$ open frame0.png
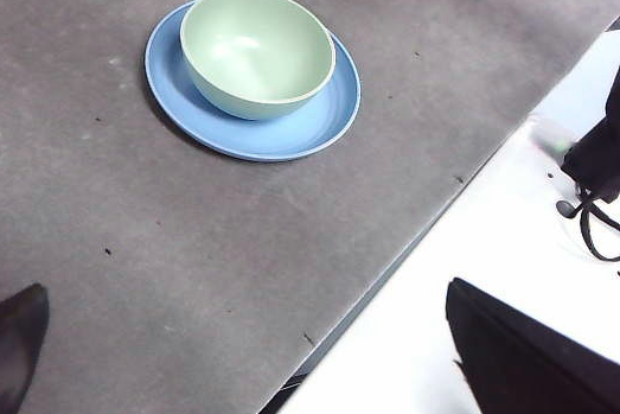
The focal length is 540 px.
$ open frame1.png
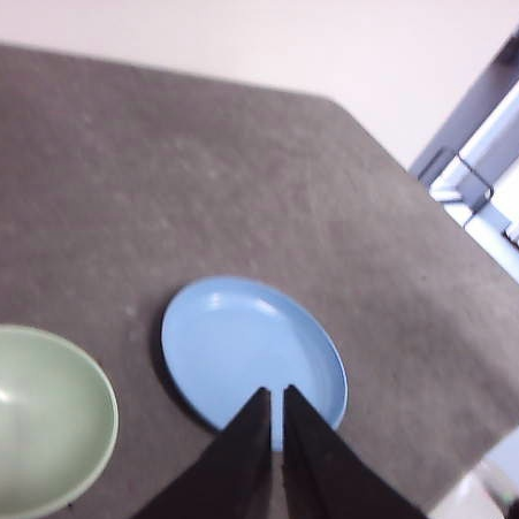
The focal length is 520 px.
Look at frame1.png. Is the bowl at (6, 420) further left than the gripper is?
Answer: yes
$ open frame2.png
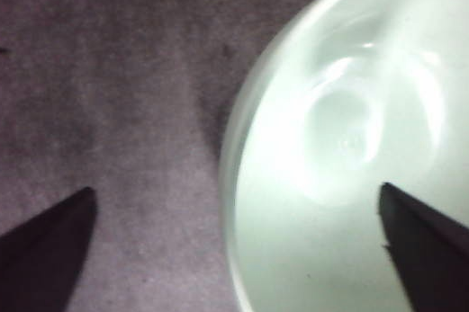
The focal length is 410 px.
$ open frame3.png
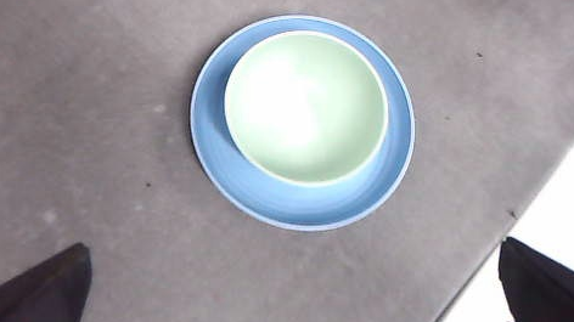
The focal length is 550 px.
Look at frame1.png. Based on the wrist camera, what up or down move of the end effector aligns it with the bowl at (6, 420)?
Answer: down 16 centimeters
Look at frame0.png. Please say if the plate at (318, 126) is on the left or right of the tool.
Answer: right
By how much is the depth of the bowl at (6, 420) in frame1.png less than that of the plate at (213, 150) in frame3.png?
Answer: 10 centimeters
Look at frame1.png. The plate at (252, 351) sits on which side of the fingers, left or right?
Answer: left
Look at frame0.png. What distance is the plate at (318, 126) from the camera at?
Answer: roughly 49 centimeters
